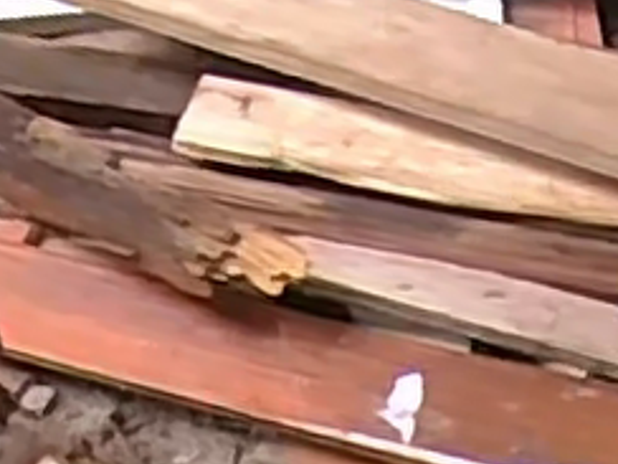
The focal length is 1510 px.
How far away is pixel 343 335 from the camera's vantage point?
999 millimetres

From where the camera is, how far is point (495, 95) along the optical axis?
41.29 inches

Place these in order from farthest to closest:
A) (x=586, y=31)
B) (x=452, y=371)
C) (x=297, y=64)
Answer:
(x=586, y=31) → (x=297, y=64) → (x=452, y=371)

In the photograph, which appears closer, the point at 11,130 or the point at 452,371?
the point at 452,371

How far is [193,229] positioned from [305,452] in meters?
0.161

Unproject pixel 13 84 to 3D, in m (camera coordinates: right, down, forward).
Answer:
(-0.223, -0.111, 1.143)

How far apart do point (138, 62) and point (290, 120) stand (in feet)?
0.504

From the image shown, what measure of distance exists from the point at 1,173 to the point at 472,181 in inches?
12.85

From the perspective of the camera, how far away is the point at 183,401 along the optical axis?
986 mm

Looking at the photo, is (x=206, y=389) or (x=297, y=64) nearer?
(x=206, y=389)

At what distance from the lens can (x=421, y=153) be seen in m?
1.052

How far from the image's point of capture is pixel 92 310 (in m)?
1.022

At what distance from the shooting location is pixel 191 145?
107.2 cm

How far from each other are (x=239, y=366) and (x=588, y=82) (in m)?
0.312

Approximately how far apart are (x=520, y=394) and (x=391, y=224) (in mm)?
155

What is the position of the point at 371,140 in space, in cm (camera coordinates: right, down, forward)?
(4.3, -6.4, 106.1)

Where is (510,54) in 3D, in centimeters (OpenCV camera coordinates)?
(14.1, -12.4, 106.9)

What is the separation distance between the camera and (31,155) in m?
1.045

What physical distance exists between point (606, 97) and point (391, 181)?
0.514 ft

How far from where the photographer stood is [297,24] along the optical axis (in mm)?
1087

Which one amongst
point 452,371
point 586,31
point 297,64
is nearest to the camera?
point 452,371

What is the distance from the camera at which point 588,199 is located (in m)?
1.030

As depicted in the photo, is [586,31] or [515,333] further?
[586,31]
